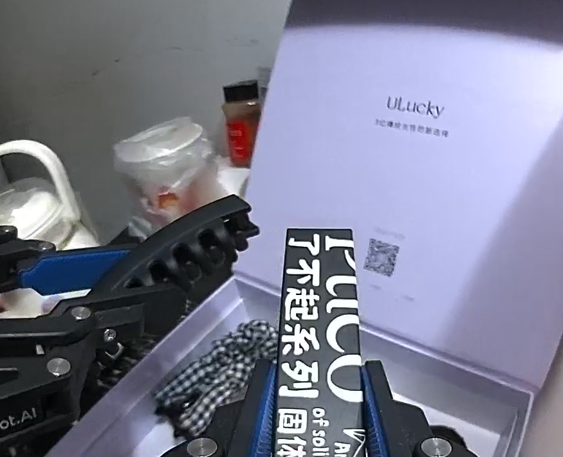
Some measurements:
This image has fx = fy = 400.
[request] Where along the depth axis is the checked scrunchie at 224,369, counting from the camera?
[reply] 23.1cm.
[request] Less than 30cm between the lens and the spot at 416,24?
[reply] Yep.
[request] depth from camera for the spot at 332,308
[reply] 12.3cm.
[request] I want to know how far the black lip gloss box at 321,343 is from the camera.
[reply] 11.4cm.
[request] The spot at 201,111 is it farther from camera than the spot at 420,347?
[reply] Yep.
